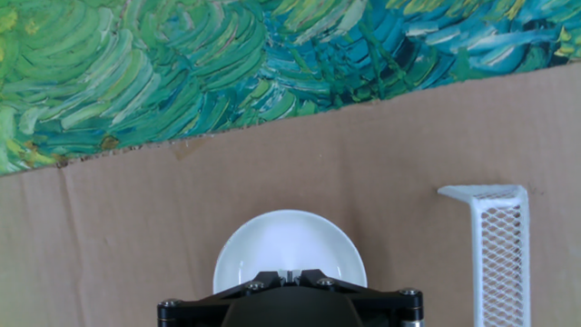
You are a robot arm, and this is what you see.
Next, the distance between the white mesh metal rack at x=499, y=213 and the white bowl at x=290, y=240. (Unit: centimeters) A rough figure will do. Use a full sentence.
The vector from the white mesh metal rack at x=499, y=213 to the white bowl at x=290, y=240 has a length of 14 cm.
